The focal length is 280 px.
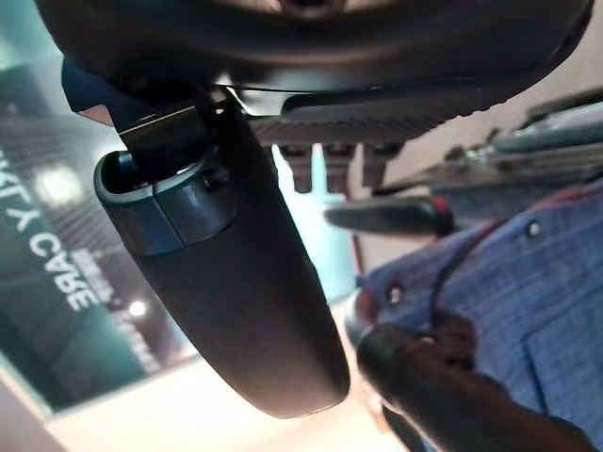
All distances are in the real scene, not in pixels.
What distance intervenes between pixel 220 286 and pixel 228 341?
0.054 feet

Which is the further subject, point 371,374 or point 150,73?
point 371,374

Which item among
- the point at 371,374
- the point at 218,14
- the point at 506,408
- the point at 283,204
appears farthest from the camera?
the point at 371,374

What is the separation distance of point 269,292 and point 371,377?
10.1 centimetres

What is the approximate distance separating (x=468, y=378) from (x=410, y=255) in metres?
0.136

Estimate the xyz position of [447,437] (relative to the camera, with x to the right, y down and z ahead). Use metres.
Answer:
(0.049, 0.068, 0.095)

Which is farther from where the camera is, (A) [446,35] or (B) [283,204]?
(B) [283,204]

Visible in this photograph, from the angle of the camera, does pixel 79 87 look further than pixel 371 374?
No

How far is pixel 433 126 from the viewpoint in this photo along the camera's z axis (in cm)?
7.6

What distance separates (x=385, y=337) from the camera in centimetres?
14.5

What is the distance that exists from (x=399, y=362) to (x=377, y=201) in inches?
12.75

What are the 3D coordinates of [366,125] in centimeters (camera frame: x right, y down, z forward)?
(1.9, -3.1, 7.9)

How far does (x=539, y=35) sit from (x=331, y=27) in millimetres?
34

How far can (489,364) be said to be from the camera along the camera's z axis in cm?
22.8

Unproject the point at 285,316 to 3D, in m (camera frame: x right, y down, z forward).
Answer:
(-0.003, 0.020, 0.067)

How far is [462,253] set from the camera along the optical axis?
0.235 metres

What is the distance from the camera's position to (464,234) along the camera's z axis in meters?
0.246

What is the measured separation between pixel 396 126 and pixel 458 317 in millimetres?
142

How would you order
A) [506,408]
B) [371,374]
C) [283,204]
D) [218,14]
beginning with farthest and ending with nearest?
1. [371,374]
2. [506,408]
3. [283,204]
4. [218,14]

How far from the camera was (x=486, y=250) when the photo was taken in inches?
9.32

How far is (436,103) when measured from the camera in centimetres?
5.9

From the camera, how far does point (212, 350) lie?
2.77 inches

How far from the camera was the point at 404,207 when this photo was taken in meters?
0.357
